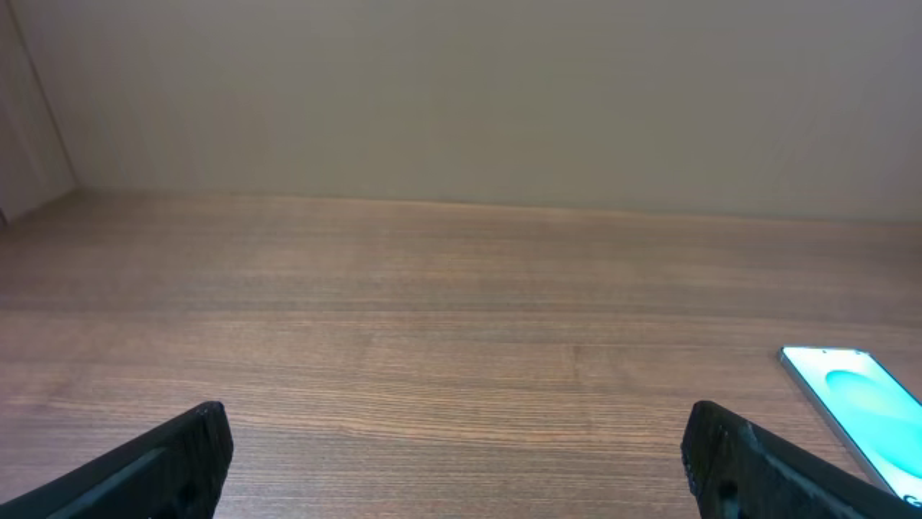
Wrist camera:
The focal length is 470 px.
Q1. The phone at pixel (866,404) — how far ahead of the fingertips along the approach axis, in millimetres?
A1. 174

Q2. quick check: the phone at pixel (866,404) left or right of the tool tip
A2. right

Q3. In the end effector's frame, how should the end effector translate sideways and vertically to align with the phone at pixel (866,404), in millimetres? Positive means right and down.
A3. 281, 158

